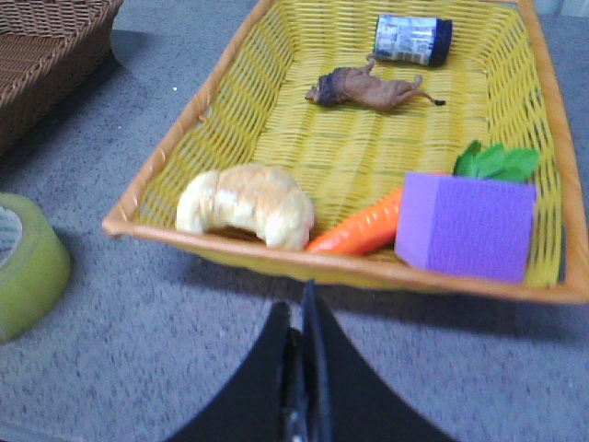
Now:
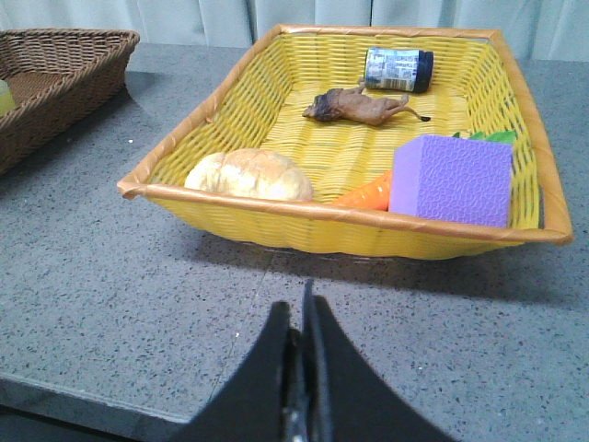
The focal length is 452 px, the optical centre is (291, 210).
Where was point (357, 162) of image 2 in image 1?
[364, 161]
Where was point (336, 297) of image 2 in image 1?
hidden
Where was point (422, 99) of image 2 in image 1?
[437, 75]
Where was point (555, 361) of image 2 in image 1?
[562, 414]
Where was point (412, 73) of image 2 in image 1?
[428, 47]
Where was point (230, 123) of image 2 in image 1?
[226, 116]
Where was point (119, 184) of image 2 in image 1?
[104, 221]
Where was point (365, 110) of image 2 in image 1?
[374, 95]
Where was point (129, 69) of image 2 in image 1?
[114, 28]
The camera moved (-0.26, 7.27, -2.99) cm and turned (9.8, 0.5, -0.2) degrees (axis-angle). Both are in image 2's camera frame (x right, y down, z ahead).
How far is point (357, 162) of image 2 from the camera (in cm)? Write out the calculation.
In image 1: (364, 161)
Lens distortion: small
Without the rotation = (364, 161) rotated by (-9.8, -0.5, 0.2) degrees = (360, 239)
Shift in y = 239 - 162 = 77 px
Pixels from centre = 239 - 210 = 29 px
Depth = (focal length × move down - pixels from centre × move ahead) / shift = (452 × 7.27 - 29 × (-2.99)) / 77 = (3286.04 - (-86.71)) / 77 = 3372.75 / 77 = 43.8 cm
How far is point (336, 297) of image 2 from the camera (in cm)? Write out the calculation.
In image 1: hidden, so can't triangulate
Estimated depth ≈ 31.8 cm
